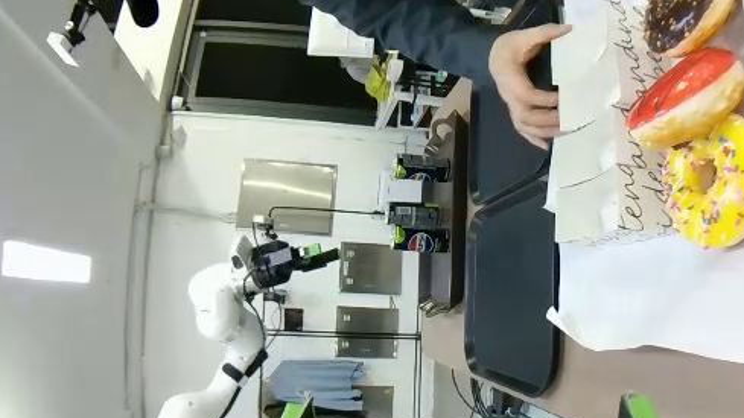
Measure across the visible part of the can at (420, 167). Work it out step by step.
True size: about 10.7 cm
Edge pixels: (396, 165), (449, 170)
Size in the image = sqrt((449 - 396)^2 + (170 - 165)^2) = 53 px
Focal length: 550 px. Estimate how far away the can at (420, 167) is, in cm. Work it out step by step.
Distance = focal length * true size / size in the image = 550 * 10.7 / 53 = 111.0 cm
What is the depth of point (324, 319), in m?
3.630
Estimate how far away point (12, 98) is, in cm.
196.9
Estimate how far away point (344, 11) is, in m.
0.769
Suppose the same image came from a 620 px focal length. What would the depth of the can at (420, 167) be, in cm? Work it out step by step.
Distance = focal length * true size / size in the image = 620 * 10.7 / 53 = 125.2 cm
